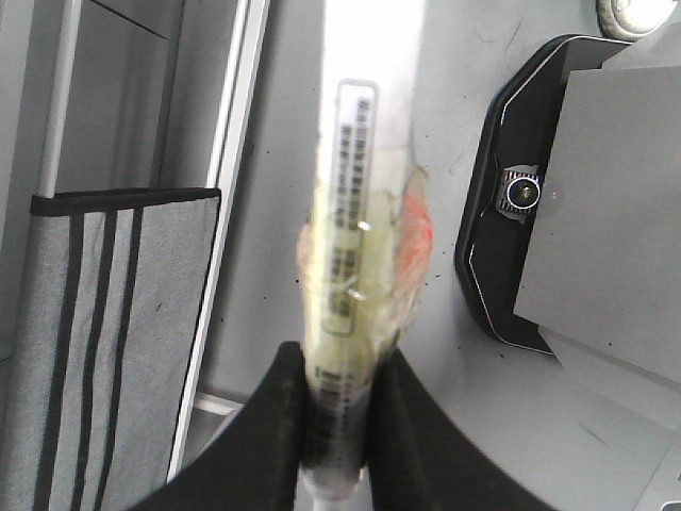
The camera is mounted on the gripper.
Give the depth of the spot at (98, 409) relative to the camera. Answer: 43.3 cm.
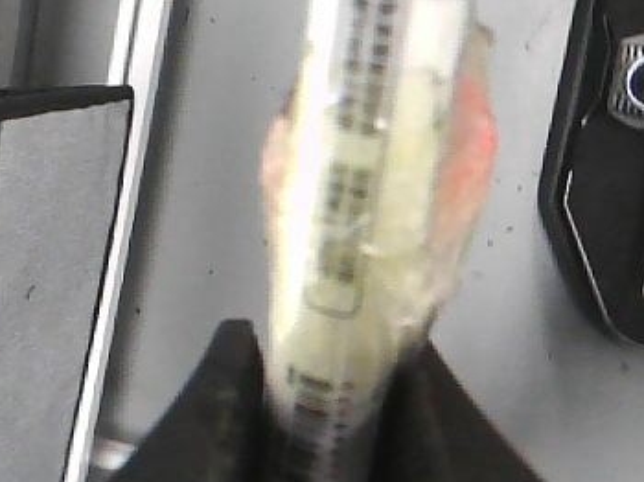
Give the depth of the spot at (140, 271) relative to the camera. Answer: 107.8 cm.
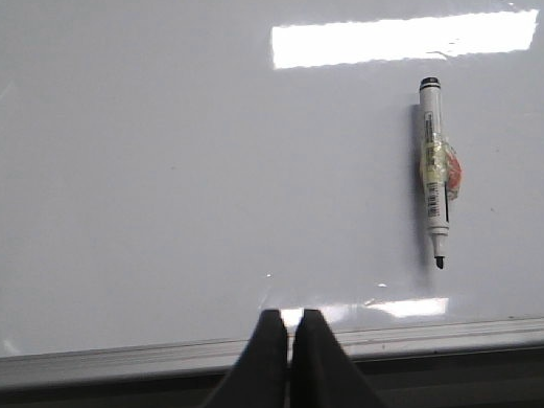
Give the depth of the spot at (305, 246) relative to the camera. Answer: 34.9 cm.
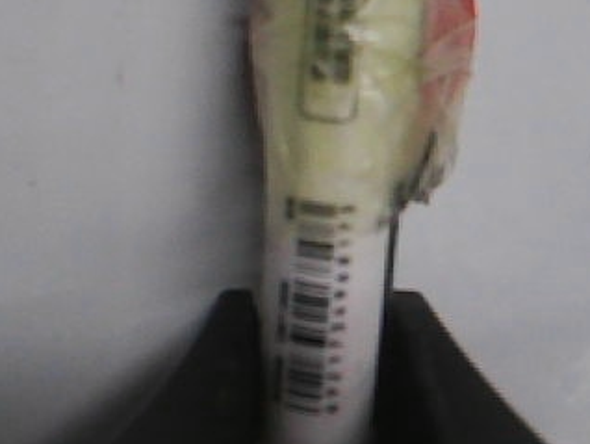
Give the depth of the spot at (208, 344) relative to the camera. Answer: 9.9 cm.
